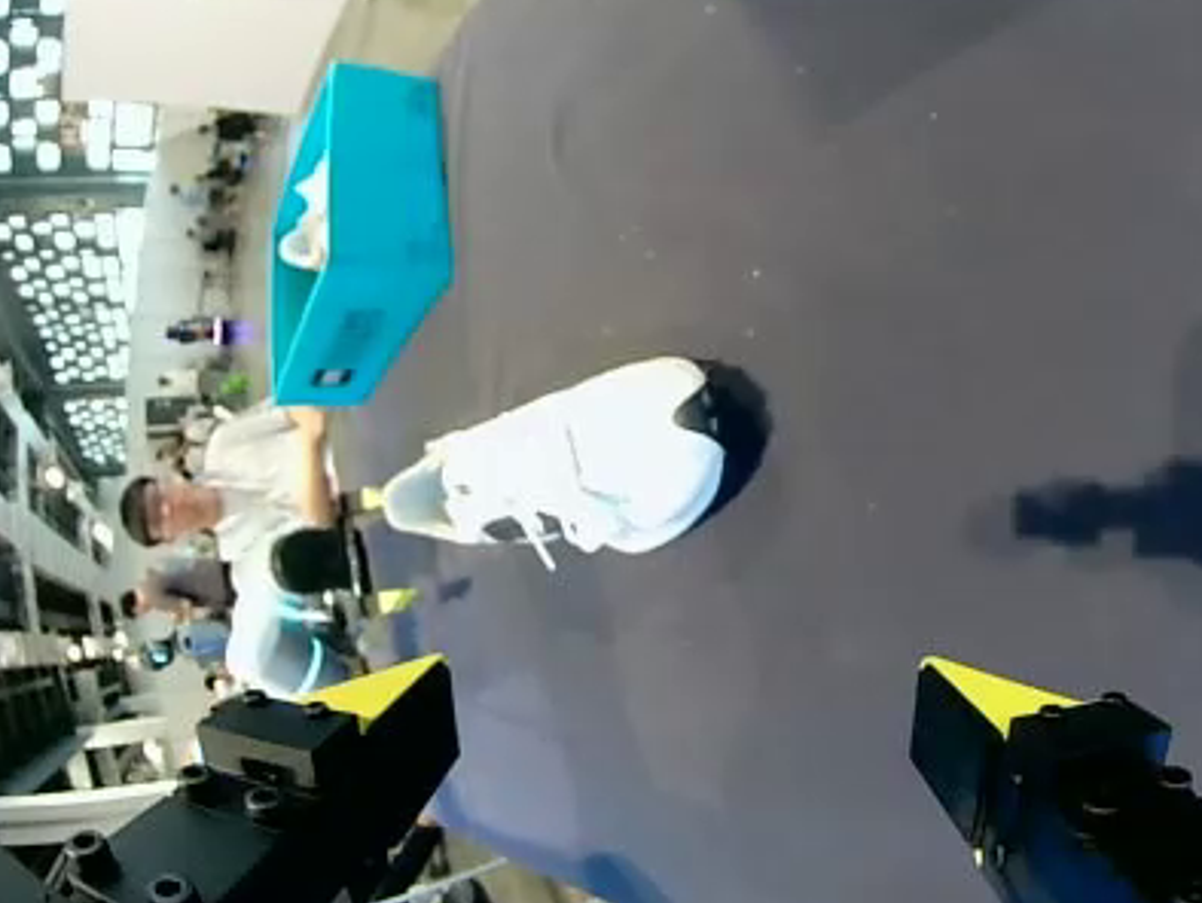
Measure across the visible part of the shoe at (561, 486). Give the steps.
Physical size ≈ 9.1 cm
Edge pixels: (530, 404), (586, 549)
Size in the image = √((586 − 530)² + (549 − 404)²) = 155 px
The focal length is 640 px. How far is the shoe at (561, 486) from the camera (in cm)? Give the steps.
Depth = focal length × physical size ÷ size in the image = 640 × 9.1 ÷ 155 = 37.6 cm
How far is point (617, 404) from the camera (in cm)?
33.7
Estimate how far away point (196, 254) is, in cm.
610.4
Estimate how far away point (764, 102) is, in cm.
33.5
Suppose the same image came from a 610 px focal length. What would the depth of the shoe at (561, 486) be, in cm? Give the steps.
Depth = focal length × physical size ÷ size in the image = 610 × 9.1 ÷ 155 = 35.8 cm
